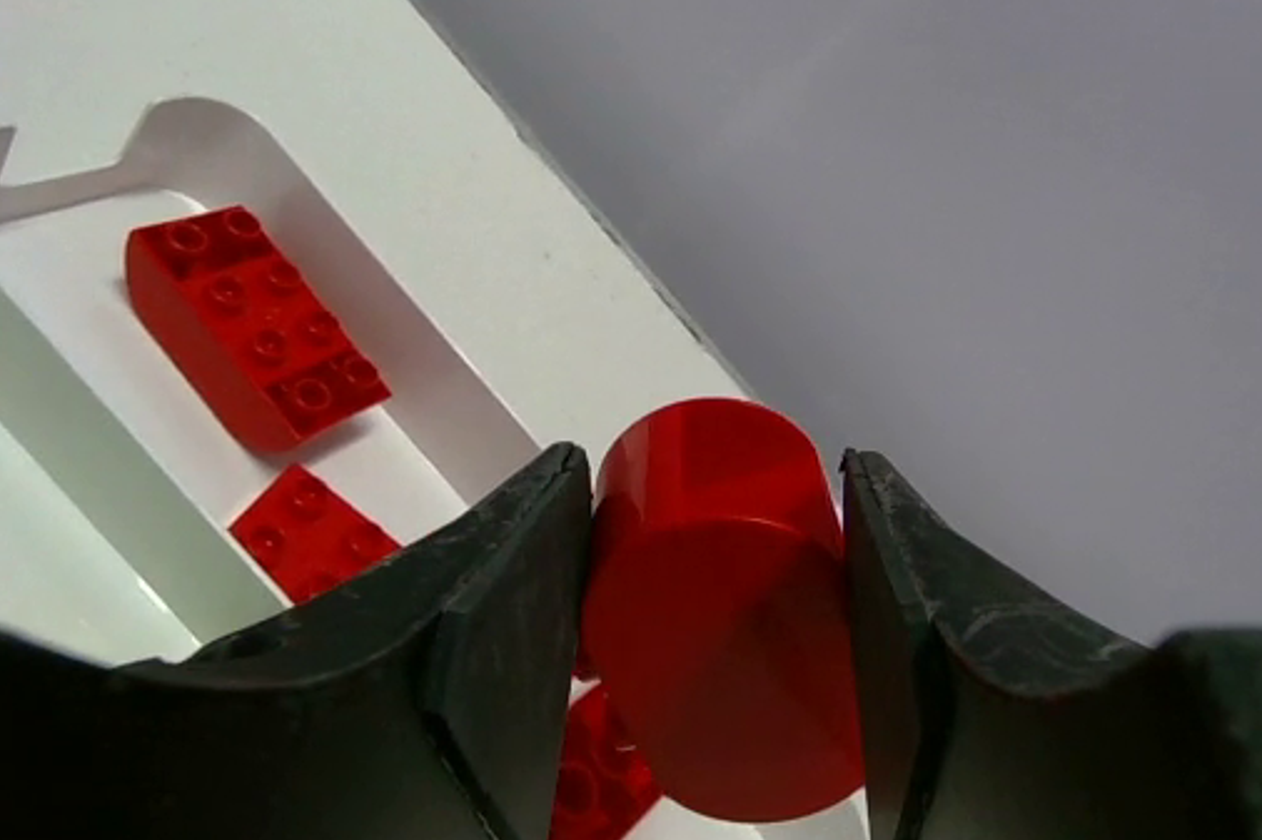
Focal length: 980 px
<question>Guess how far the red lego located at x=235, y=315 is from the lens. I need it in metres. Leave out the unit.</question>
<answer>0.234</answer>
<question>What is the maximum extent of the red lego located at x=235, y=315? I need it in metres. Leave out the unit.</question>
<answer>0.060</answer>
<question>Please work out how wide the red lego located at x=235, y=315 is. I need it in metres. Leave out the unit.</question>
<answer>0.035</answer>
